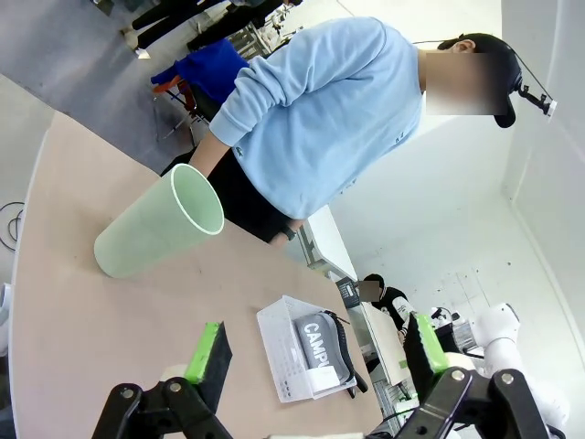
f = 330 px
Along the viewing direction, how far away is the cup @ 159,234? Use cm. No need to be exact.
33 cm.
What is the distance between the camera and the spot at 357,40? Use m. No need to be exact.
0.62 m.
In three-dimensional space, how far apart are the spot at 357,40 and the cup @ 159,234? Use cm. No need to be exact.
58 cm.
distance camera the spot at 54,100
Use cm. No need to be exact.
133 cm.
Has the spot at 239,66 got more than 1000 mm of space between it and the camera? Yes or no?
Yes.
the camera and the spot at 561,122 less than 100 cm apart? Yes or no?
No.
